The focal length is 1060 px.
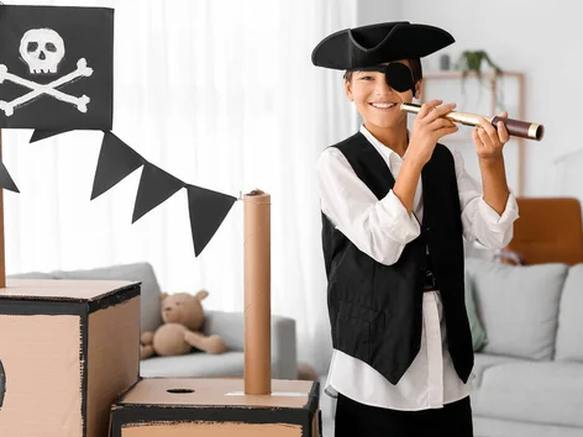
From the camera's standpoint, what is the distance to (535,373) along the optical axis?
4330 mm

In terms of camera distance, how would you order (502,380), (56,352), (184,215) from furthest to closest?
(184,215), (502,380), (56,352)

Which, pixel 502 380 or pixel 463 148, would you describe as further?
pixel 463 148

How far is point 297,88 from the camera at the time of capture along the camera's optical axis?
20.0 ft

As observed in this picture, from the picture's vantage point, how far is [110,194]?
5086mm

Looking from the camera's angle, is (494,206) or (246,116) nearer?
(494,206)

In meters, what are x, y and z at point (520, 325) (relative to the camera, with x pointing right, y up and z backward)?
(1.02, -0.48, -4.75)

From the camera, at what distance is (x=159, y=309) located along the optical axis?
15.4 feet

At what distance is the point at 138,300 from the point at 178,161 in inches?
149

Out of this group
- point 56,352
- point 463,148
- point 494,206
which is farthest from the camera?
point 463,148

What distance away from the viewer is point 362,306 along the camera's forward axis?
5.69 ft

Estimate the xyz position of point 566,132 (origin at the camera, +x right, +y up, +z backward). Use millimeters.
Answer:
(1784, 557, -6899)

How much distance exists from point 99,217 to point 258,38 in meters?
1.46

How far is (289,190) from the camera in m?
5.98

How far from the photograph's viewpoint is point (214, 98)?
5.60 metres

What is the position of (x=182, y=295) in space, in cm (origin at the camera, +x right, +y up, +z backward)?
(-48, -34, -470)

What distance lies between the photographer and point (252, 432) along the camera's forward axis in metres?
1.44

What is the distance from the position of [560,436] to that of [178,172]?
2.34 m

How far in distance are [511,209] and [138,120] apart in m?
3.77

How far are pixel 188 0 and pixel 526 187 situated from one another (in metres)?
2.78

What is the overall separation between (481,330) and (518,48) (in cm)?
282

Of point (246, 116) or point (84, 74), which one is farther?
point (246, 116)

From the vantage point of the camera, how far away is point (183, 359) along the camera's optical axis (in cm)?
439
